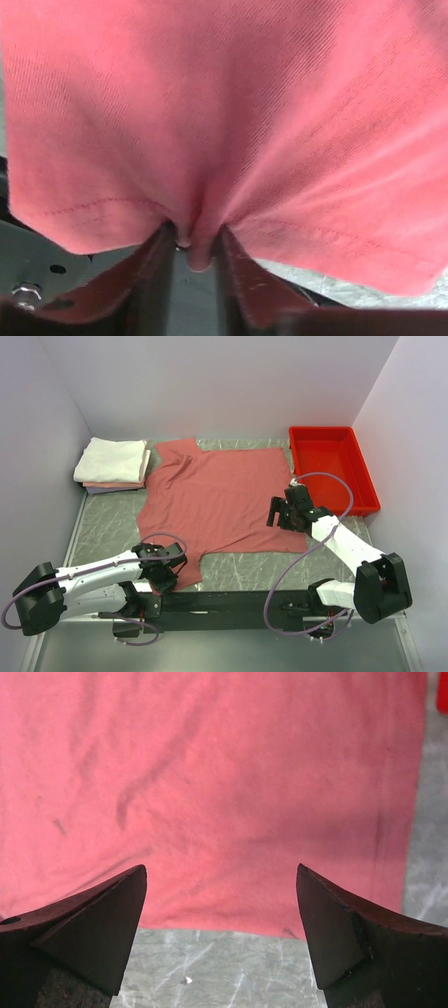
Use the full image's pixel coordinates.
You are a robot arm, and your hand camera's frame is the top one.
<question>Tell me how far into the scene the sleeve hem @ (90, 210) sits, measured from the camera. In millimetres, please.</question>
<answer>130</answer>
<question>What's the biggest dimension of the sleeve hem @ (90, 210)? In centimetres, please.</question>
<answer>4.3</answer>
